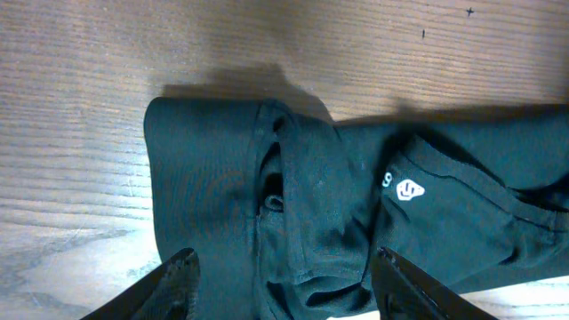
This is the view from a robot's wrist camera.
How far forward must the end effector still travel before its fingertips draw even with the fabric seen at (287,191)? Looks like 2.9 in.
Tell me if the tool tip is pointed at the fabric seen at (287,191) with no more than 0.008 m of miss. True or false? false
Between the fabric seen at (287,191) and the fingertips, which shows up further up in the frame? The fabric seen at (287,191) is further up in the frame.
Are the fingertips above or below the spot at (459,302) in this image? In the image, the fingertips are above the spot at (459,302).
